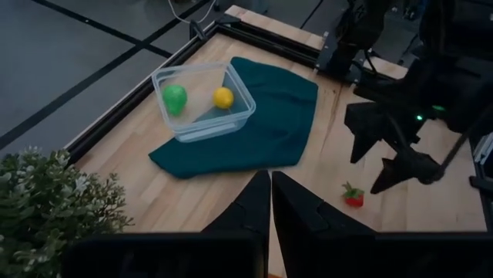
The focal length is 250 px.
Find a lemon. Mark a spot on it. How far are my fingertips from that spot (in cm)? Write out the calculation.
Where the fingertips would meet: pixel (271, 185), depth: about 11.0 cm
Lemon: pixel (223, 97), depth: about 52.6 cm
Ahead = object depth - fingertip depth = 52.6 - 11.0 = 41.6 cm
Right of the fingertips: about -6.1 cm
Down from the fingertips: about -11.1 cm
Total distance = sqrt(ahead^2 + right^2 + down^2) = sqrt(41.6^2 + (-6.1)^2 + (-11.1)^2) = 43.5 cm
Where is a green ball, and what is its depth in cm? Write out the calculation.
Position in the image: (175, 98)
Opposite edges: (174, 85), (174, 116)
Apparent span = 116 - 85 = 31 px
Actual span: about 6.5 cm
Distance = focal length * actual span / apparent span = 250 * 6.5 / 31 = 52.4 cm
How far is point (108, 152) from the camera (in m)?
0.456
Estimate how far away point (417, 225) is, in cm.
46.3
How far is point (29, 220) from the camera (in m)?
0.216
